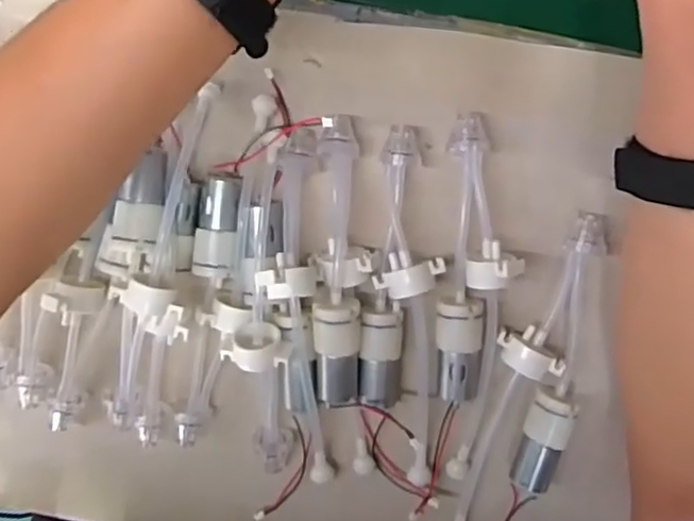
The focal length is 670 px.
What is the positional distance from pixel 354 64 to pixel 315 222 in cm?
9.4

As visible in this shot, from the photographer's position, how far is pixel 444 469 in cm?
41.0

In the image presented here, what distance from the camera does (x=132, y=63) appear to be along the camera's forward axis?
0.258 meters

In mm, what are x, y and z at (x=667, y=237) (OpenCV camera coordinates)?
(146, -10, 309)

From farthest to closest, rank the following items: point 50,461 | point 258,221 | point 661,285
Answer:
point 50,461, point 258,221, point 661,285

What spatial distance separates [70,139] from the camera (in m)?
0.261

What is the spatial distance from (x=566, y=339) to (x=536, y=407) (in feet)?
0.144

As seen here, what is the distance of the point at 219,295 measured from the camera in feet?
1.296

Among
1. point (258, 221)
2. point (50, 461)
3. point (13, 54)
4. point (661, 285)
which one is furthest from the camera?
point (50, 461)

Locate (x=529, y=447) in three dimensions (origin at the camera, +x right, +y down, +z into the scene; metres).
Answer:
(0.107, 0.109, 0.397)

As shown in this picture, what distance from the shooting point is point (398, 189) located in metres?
0.382

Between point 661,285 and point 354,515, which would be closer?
point 661,285

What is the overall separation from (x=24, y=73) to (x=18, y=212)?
0.173 ft

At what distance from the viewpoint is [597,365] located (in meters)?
0.408

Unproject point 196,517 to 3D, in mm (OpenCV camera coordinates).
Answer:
(-96, 163, 427)

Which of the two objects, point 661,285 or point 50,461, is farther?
point 50,461

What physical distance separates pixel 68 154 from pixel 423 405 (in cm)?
24.8

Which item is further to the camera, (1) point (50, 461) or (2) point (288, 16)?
(1) point (50, 461)

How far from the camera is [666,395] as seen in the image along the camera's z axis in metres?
0.331

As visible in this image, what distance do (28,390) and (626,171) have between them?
0.363m

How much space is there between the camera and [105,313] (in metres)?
0.407

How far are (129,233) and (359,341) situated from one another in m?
0.141

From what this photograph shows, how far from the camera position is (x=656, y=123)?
296 mm
